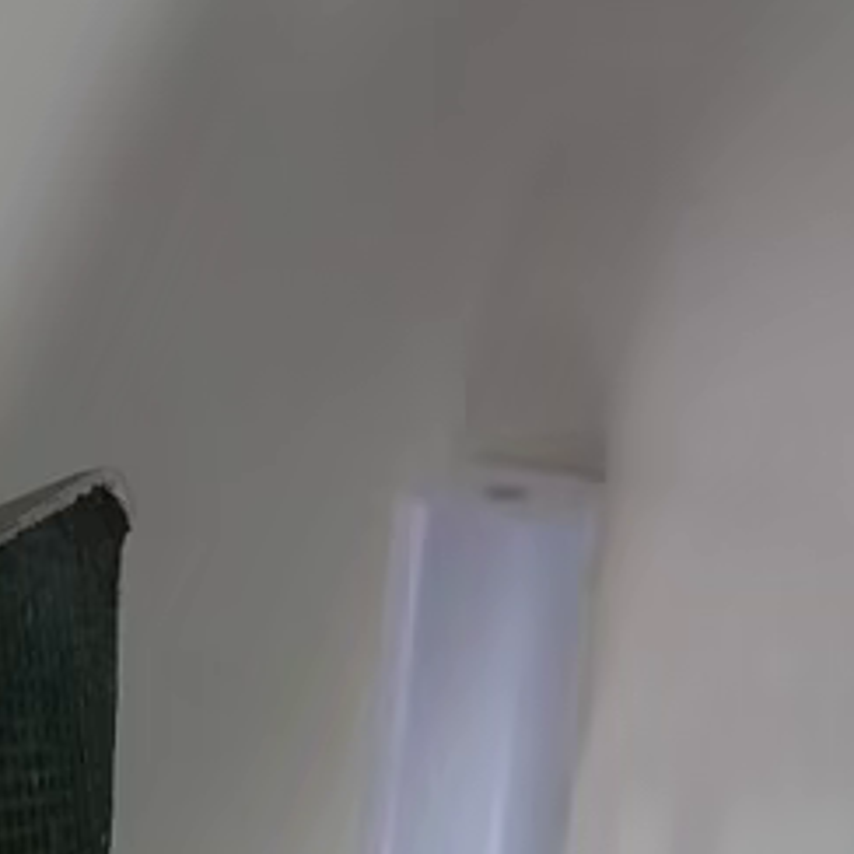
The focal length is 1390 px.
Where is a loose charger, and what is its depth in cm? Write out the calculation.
Position in the image: (484, 691)
Edge pixels: (374, 708), (583, 727)
Apparent size = √((583 - 374)² + (727 - 708)²) = 210 px
Physical size ≈ 2.6 cm
Depth = focal length · physical size / apparent size = 1390 · 2.6 / 210 = 17.2 cm
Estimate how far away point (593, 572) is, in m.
0.171
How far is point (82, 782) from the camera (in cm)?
8.9
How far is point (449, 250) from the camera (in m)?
0.176
